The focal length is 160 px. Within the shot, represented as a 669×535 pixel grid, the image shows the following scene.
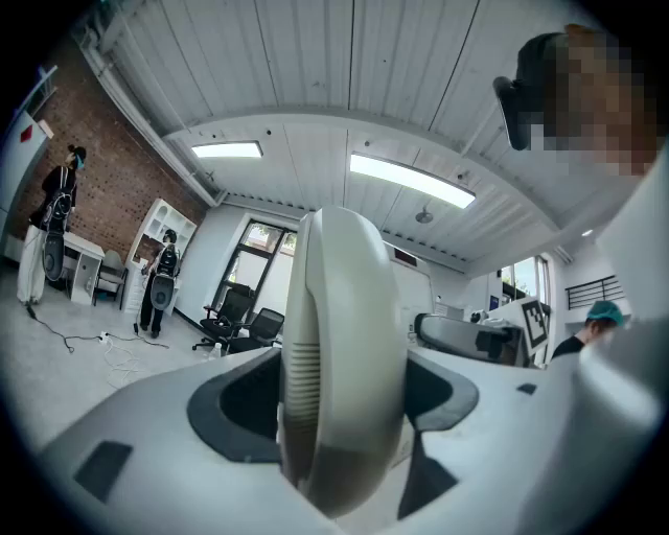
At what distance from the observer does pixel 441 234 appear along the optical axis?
227.5 centimetres

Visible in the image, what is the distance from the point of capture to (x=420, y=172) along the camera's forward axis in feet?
3.702

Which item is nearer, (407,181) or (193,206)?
(407,181)

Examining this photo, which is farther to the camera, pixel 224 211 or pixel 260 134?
pixel 224 211

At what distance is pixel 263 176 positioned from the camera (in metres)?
2.281

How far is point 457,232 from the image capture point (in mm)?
2072

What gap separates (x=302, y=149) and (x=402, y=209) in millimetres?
1574

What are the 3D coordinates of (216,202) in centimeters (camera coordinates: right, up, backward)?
(-273.5, 148.2, -296.4)

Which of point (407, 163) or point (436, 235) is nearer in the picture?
point (407, 163)

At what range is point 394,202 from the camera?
2.046m

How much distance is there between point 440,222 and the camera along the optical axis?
6.672 feet

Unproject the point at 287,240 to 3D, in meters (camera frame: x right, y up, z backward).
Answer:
(-1.012, 0.542, -3.217)

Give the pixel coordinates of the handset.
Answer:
(345, 355)

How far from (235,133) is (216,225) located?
224.5cm

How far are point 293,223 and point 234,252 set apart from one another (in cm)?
150.8

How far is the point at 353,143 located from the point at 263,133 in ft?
3.651

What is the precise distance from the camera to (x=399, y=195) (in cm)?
190.3

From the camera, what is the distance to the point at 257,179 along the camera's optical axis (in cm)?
239.7
